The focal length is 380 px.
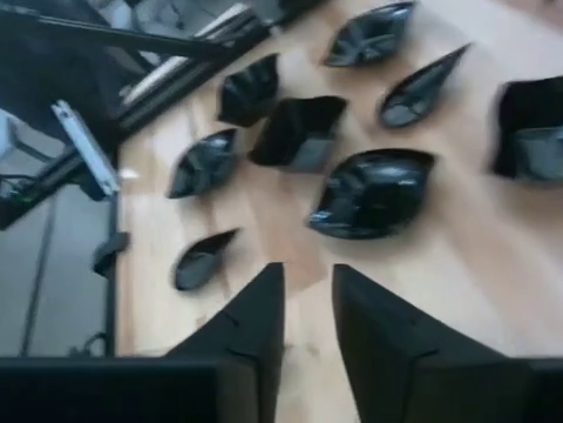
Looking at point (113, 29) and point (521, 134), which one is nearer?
point (521, 134)

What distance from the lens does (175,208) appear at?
1.487ft

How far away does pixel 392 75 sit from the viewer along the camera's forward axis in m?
0.399

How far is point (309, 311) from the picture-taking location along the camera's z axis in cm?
30.3

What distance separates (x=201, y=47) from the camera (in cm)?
55.6

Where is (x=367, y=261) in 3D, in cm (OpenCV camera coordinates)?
(6.8, 4.0, 30.2)

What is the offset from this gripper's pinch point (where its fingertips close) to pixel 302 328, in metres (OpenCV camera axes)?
(0.008, 0.073, 0.189)

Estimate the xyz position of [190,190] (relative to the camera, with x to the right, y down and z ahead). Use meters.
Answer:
(-0.104, -0.023, 0.430)

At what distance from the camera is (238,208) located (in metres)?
0.402

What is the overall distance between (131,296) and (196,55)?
0.360m

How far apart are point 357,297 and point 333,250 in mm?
241

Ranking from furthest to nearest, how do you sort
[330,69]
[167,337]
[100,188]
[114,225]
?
[100,188], [114,225], [330,69], [167,337]

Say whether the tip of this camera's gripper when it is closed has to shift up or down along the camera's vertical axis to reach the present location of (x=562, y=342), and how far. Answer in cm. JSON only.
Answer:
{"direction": "down", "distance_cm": 5.6}

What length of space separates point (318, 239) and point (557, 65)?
0.242m

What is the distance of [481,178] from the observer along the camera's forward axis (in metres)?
0.293

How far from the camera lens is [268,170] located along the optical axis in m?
0.411

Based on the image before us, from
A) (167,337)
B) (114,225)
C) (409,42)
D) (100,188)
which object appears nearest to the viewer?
(167,337)

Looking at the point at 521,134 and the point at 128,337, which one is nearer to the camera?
the point at 521,134

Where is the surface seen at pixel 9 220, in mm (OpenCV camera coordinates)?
(-472, 15, 641)

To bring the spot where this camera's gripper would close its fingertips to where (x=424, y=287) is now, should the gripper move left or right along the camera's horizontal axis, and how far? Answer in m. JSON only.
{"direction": "right", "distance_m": 0.093}

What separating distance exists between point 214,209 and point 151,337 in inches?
5.73

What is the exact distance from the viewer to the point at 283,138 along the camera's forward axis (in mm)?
390

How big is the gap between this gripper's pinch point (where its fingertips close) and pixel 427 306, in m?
0.186

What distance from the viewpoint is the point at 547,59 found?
0.320 metres

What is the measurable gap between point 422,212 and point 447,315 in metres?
0.084

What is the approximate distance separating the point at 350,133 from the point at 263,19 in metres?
0.280

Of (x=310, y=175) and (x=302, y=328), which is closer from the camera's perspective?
(x=302, y=328)
